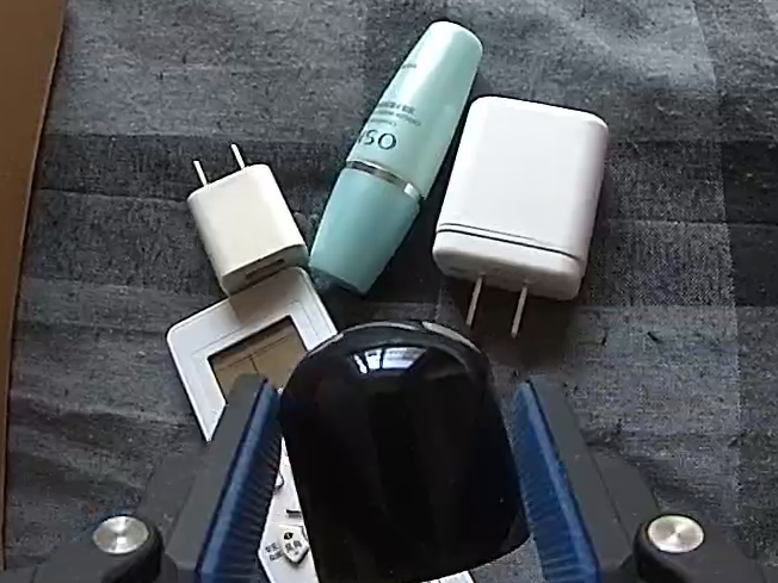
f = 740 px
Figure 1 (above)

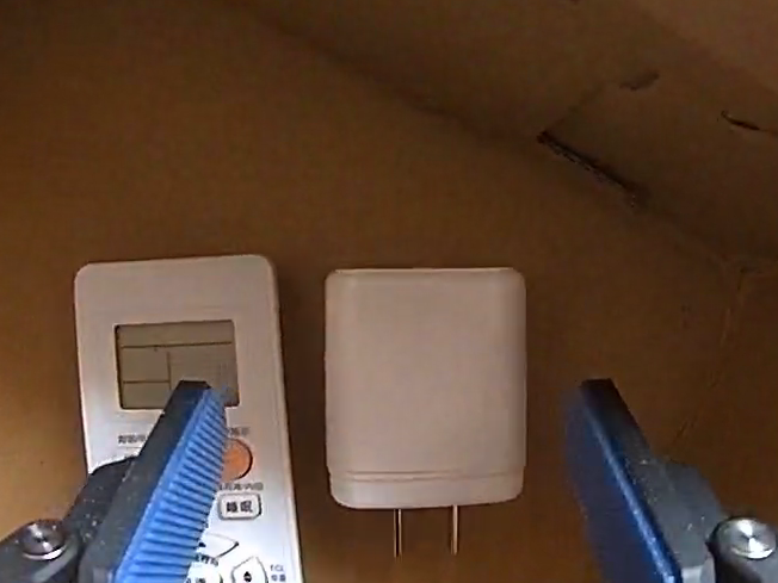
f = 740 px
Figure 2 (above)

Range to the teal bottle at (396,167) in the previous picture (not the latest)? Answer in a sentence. The depth is 8.3 inches.
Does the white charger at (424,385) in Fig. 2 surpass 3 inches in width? no
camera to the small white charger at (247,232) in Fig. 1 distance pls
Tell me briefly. 8.1 inches from the camera.
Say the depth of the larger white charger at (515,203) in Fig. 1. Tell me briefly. About 7.8 inches from the camera.
